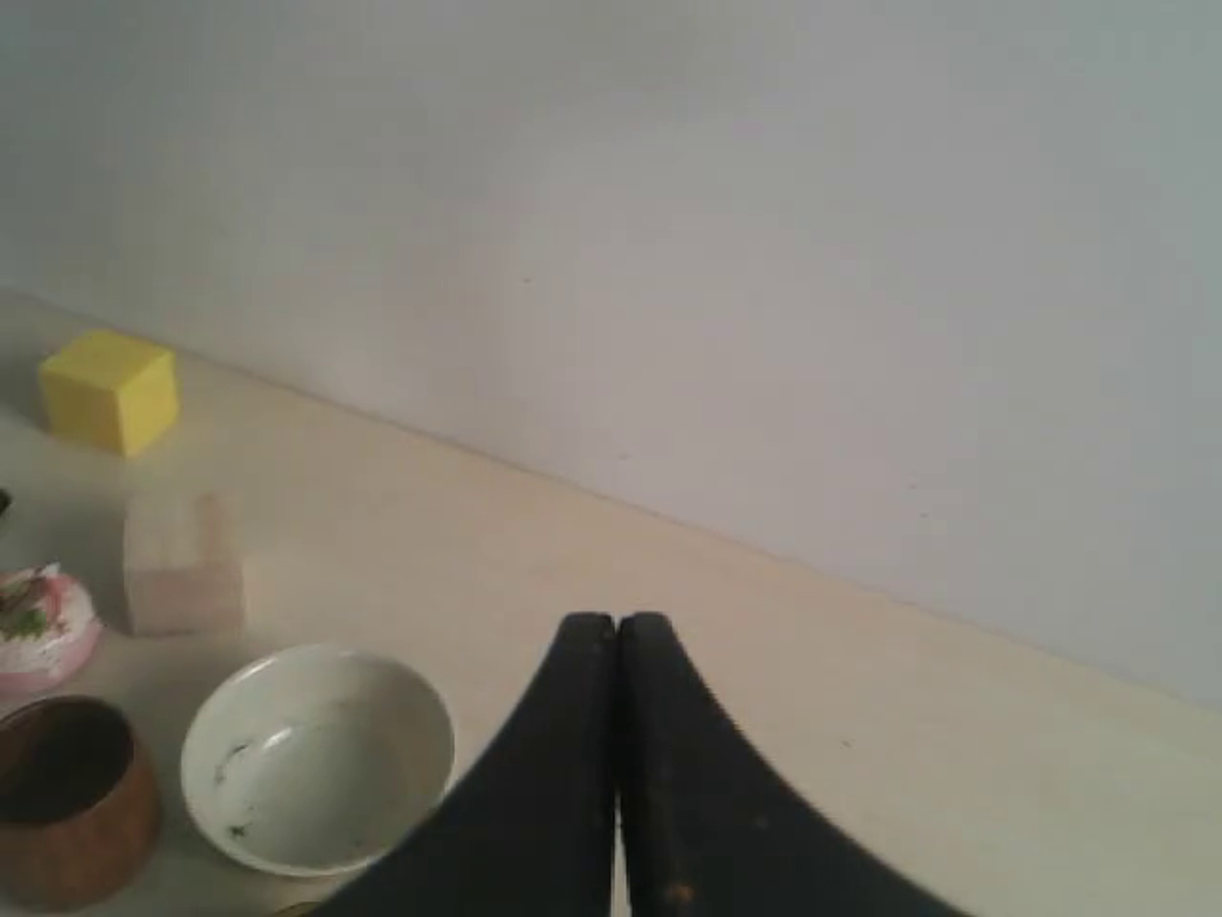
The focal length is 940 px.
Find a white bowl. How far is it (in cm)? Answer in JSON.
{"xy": [319, 753], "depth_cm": 49.5}
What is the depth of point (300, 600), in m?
0.59
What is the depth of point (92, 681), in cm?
51.7
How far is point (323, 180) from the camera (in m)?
0.65
